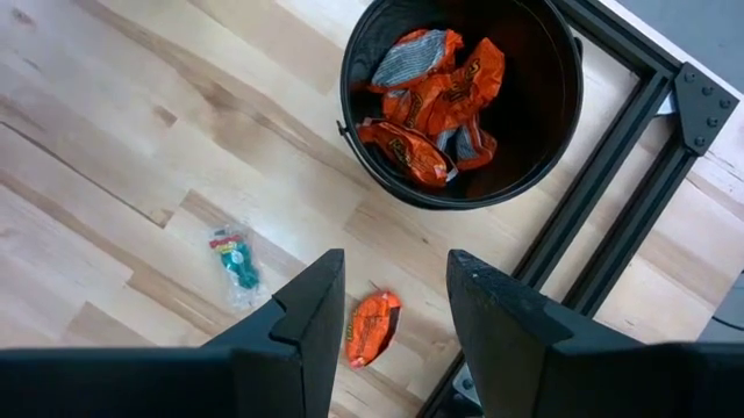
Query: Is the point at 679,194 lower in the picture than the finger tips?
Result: No.
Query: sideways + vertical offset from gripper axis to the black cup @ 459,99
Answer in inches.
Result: 2.2 inches right; 1.2 inches up.
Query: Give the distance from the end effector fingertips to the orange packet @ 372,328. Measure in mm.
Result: 231 millimeters.
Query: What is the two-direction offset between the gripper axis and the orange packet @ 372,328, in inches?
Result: 0.3 inches left; 6.1 inches down.
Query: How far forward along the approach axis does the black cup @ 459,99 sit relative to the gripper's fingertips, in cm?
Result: 19.9 centimeters.
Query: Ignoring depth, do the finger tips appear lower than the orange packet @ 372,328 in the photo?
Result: No.
